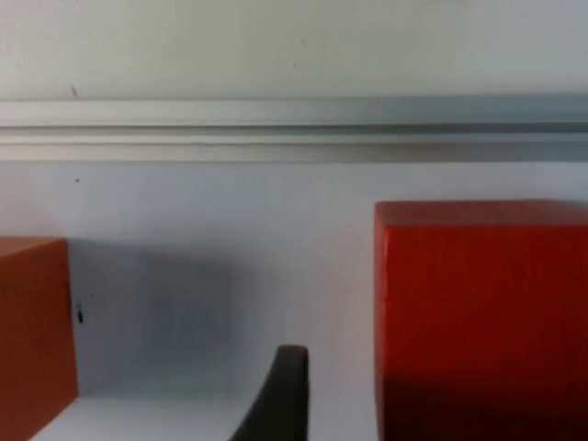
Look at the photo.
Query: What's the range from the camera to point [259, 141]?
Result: 15.7 centimeters
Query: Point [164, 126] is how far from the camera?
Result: 16.0 centimeters
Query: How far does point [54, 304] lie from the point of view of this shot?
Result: 16.0 centimeters
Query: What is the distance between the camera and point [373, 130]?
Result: 15.4 centimeters
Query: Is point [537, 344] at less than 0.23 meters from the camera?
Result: yes
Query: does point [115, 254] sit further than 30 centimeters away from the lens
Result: no
